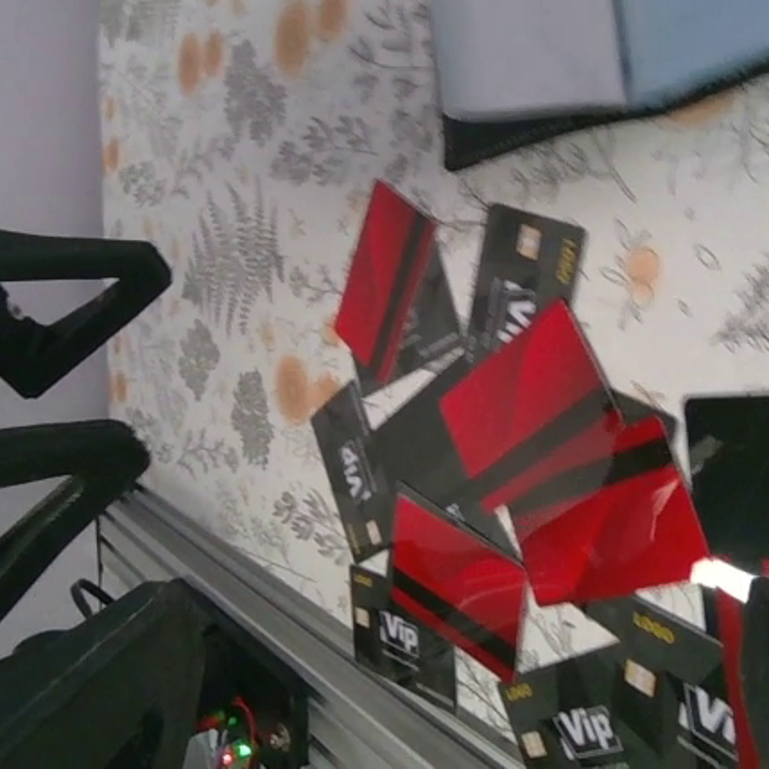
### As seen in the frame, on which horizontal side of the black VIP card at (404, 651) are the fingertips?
right

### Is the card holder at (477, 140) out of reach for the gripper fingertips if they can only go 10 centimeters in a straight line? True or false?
true

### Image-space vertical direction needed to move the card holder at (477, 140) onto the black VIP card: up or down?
down

